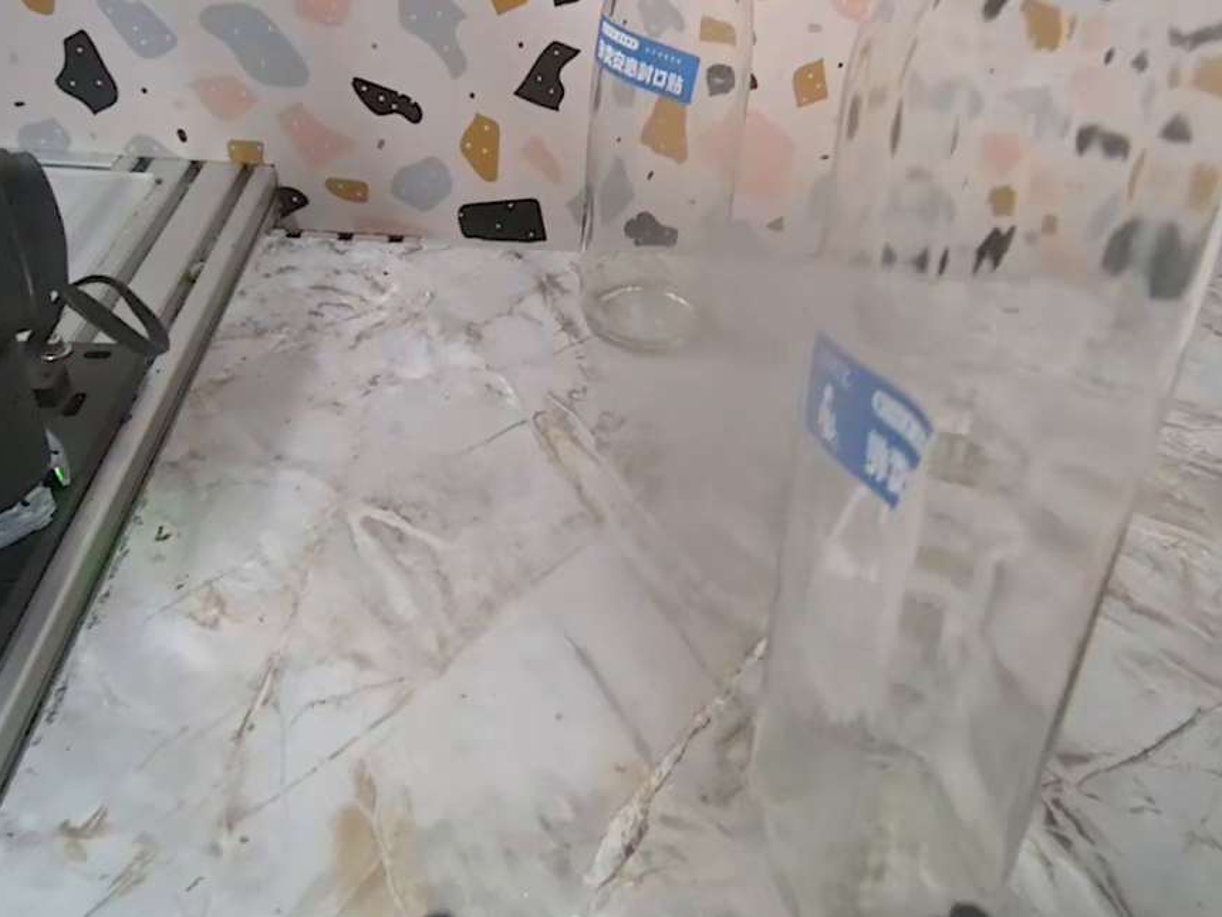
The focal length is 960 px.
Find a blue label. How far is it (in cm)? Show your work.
Position in the image: (642, 61)
Edge pixels: (597, 42), (695, 84)
Apparent size = sqrt((695 - 597)**2 + (84 - 42)**2) = 107 px
Actual size ~ 4.9 cm
Depth = focal length * actual size / apparent size = 960 * 4.9 / 107 = 44.0 cm
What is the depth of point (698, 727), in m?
0.321
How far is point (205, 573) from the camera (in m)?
0.344
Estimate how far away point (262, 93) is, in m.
0.587
